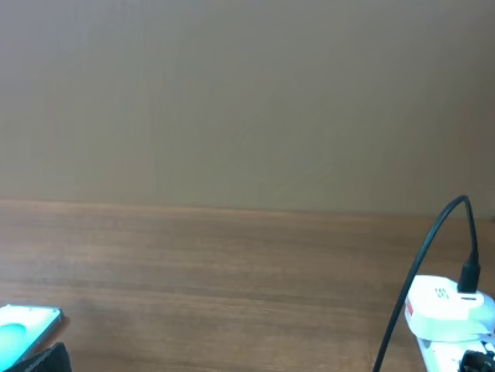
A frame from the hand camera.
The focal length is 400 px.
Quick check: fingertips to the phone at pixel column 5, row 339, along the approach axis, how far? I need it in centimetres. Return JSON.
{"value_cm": 20.8}

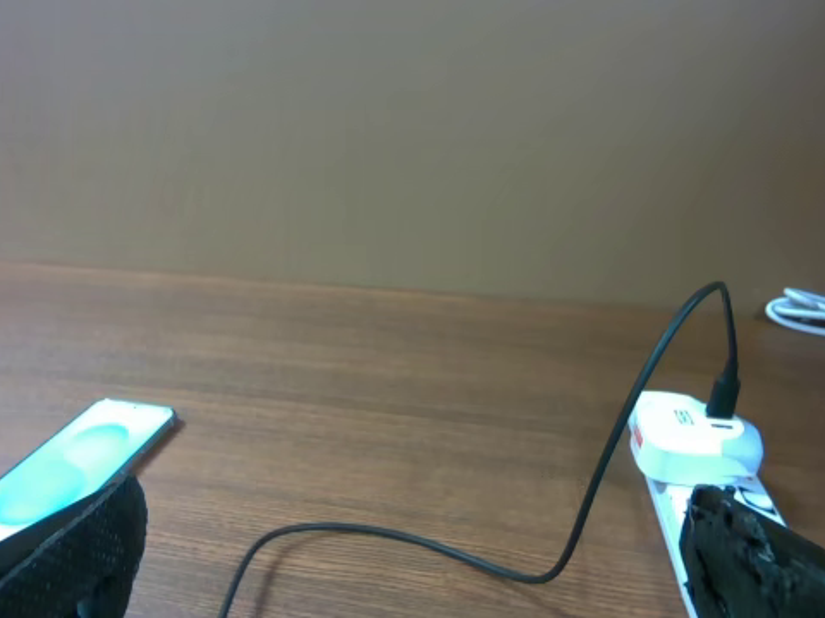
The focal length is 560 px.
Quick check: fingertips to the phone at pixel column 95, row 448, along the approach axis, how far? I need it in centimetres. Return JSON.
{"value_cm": 22.5}

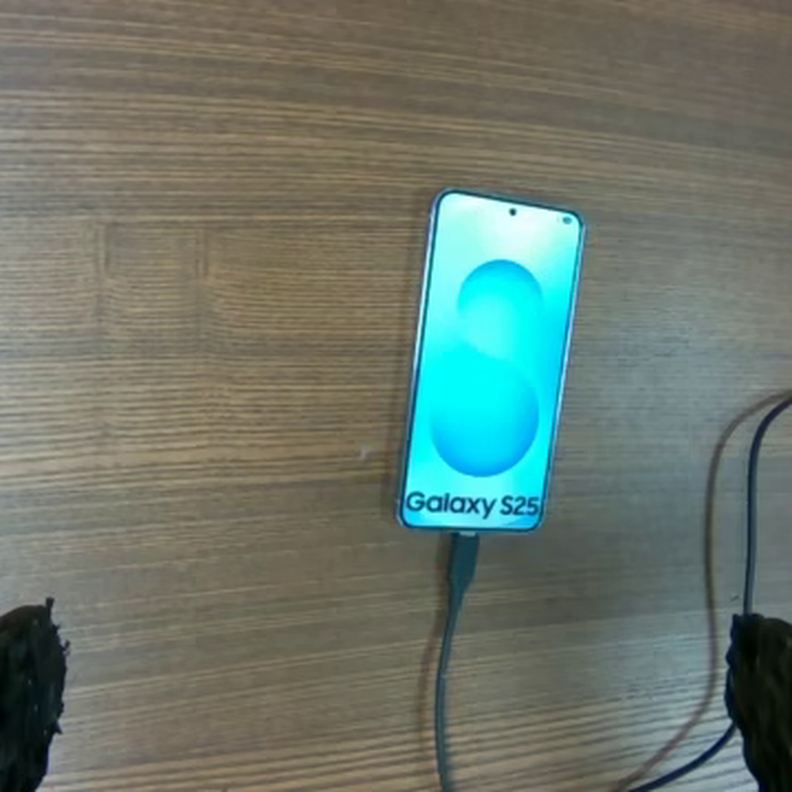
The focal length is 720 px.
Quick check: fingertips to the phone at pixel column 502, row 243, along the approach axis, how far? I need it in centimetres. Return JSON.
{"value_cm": 23.4}

